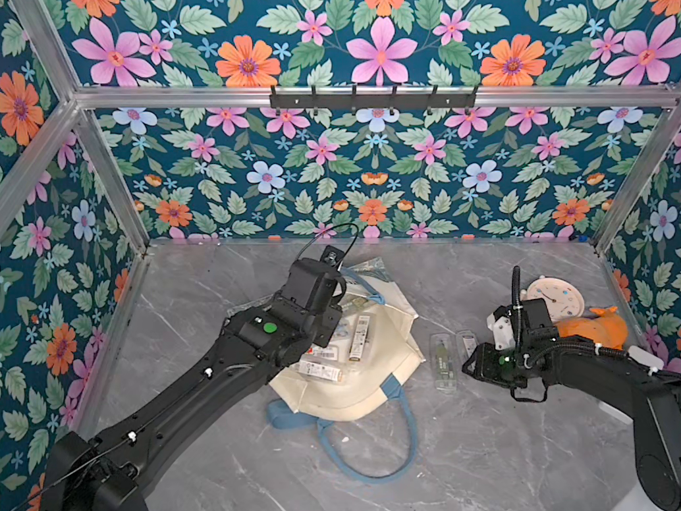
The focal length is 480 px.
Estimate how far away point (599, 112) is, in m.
1.00
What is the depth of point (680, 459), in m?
0.47
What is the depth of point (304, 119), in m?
1.01
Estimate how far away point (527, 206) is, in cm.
118.5
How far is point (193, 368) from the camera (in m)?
0.52
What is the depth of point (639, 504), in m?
0.56
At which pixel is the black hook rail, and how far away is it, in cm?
(315, 102), 94.0 cm
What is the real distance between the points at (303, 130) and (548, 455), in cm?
80.7
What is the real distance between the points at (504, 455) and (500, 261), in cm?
49.6
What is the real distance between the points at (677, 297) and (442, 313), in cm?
48.0
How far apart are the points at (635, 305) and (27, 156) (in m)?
1.30
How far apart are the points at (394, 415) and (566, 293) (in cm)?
49.4
